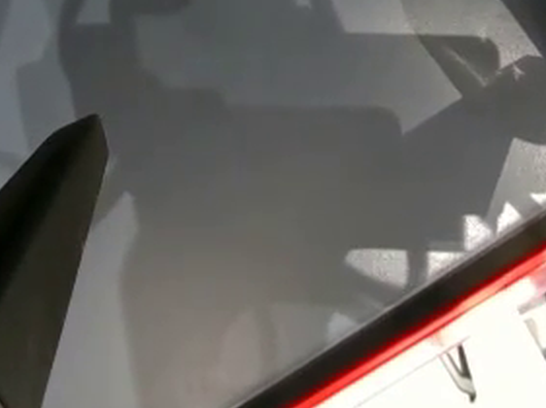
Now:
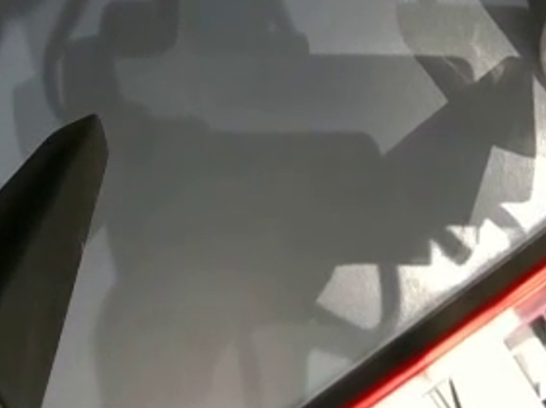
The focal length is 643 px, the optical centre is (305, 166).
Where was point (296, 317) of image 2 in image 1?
[331, 275]
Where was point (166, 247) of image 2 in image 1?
[195, 196]
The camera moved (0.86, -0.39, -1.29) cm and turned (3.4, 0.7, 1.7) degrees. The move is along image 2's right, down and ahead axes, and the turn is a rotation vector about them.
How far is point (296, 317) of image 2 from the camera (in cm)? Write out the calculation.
Match in image 1: (331, 275)
Lens distortion: small
Corrected for the turn = (331, 275) rotated by (-3.4, -0.7, -1.7) degrees = (327, 314)
Disparity in x = 327 − 296 = 31 px
Pixels from centre = 327 − 305 = 22 px
Depth = (focal length × move right − pixels from centre × move ahead) ÷ disparity = (643 × 0.86 − 22 × (-1.29)) ÷ 31 = (552.98 − (-28.38)) ÷ 31 = 581.36 ÷ 31 = 18.8 cm
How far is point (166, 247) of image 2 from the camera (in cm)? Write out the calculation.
Match in image 1: (195, 196)
Lens distortion: small
Corrected for the turn = (195, 196) rotated by (-3.4, -0.7, -1.7) degrees = (188, 238)
Disparity in x = 188 − 166 = 22 px
Pixels from centre = 188 − 305 = -117 px
Depth = (focal length × move right − pixels from centre × move ahead) ÷ disparity = (643 × 0.86 − (-117) × (-1.29)) ÷ 22 = (552.98 − 150.93) ÷ 22 = 402.05 ÷ 22 = 18.3 cm
